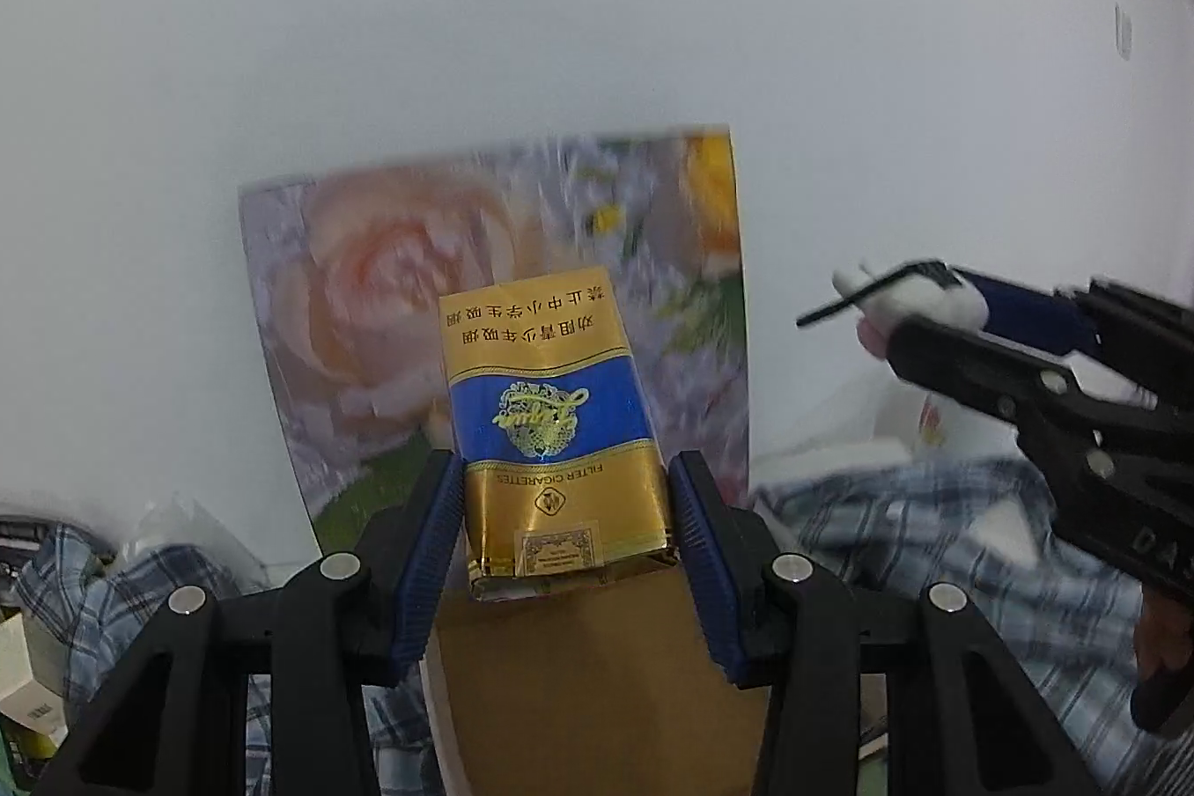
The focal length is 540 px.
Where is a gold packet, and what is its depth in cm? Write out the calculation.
Pixel: (563, 474)
Edge pixels: (457, 443), (648, 421)
Size in pixels = √((648 − 457)² + (443 − 421)²) = 192 px
Physical size ≈ 4.7 cm
Depth = focal length × physical size ÷ size in pixels = 540 × 4.7 ÷ 192 = 13.2 cm
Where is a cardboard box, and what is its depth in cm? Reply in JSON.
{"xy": [588, 728], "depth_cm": 24.0}
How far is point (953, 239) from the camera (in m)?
0.438
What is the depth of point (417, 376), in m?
0.294
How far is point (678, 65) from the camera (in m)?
0.321
